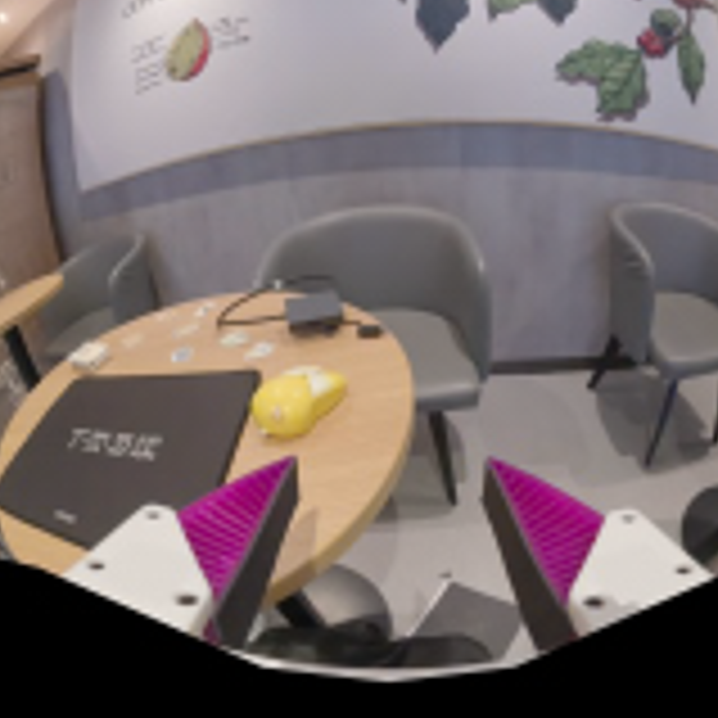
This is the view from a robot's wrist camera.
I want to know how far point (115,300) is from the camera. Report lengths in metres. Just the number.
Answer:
1.35
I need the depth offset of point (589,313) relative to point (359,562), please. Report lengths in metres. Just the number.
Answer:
0.42
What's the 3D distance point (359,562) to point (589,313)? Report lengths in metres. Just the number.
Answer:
1.35
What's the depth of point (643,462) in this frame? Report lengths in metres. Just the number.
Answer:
1.15
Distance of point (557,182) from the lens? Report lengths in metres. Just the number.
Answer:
1.22
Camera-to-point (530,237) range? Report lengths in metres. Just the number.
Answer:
1.36
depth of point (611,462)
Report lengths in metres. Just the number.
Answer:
1.20
